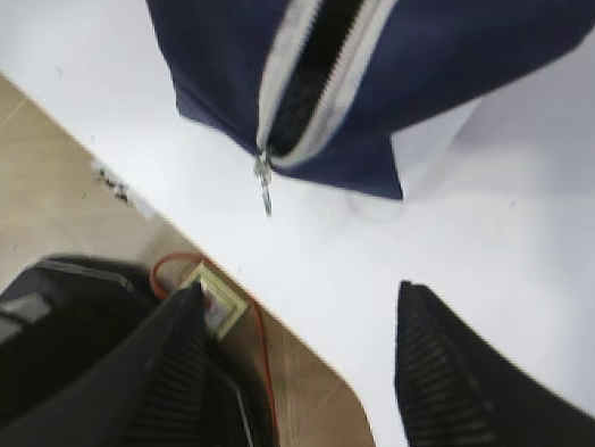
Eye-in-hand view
> What's the as-the-crow-flies distance from the spot at pixel (500, 435) to the spot at pixel (72, 52)?
[1] 0.70 meters [2] 3.03 meters [3] 0.34 meters [4] 1.46 meters
3
> What's the depth to the spot at pixel (72, 52)?
[1] 0.07 meters [2] 0.15 meters [3] 0.03 meters [4] 0.34 meters
4
> Give the depth of the spot at pixel (556, 262) relative to the camera.
[1] 0.31 meters [2] 0.17 meters
1
> The spot at pixel (106, 210) — depth?
[1] 1.25 meters [2] 2.21 meters
1
> quick check: the spot at pixel (500, 435) or the spot at pixel (144, 61) closer to cam?
[1] the spot at pixel (144, 61) [2] the spot at pixel (500, 435)
2
> What is the depth value of the spot at pixel (88, 249)?
[1] 0.75 meters [2] 1.24 meters
2
